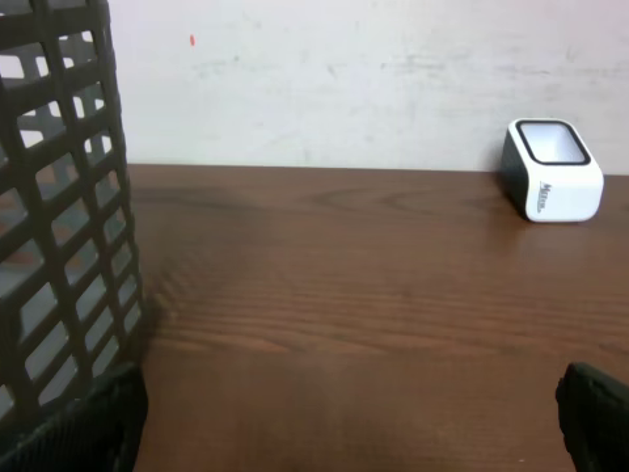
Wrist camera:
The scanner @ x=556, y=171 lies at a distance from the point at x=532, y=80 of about 15.9 centimetres.
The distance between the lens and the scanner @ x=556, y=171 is 45.0 centimetres.
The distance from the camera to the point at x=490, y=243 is 43.8 centimetres.
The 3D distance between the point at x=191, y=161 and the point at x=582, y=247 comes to 51.8 centimetres.
